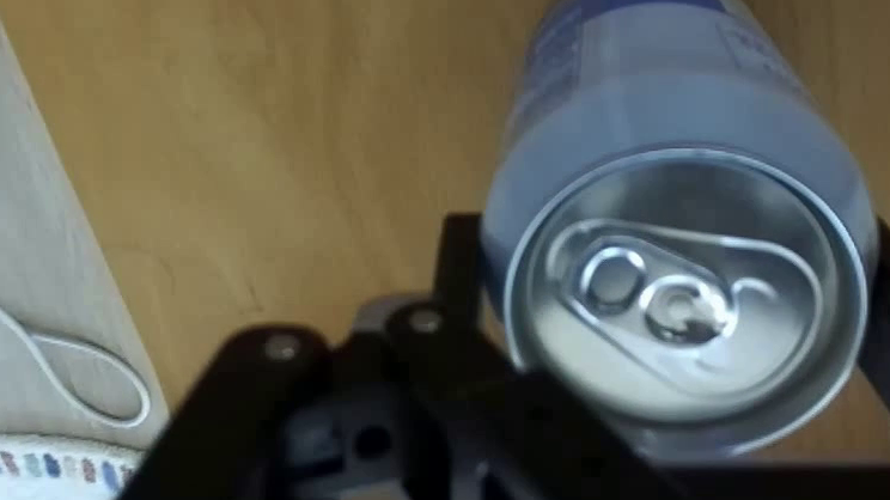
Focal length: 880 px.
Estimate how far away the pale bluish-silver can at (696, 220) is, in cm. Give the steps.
Physical size ≈ 6.3 cm
Opposite edges: (498, 166), (872, 268)
Size in pixels = √((872 − 498)² + (268 − 166)²) = 388 px
Distance = focal length × physical size ÷ size in pixels = 880 × 6.3 ÷ 388 = 14.3 cm
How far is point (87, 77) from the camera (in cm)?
25.3
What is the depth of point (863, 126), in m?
0.245
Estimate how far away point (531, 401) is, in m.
0.096
